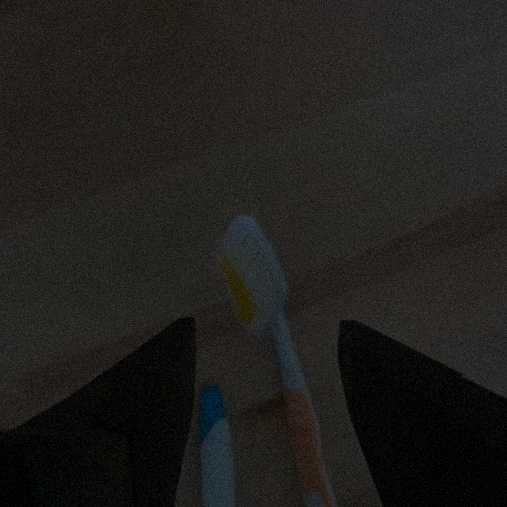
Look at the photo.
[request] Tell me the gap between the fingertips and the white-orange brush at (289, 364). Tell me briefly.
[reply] The gap between the jaw tips and the white-orange brush at (289, 364) is about 0.046 metres.
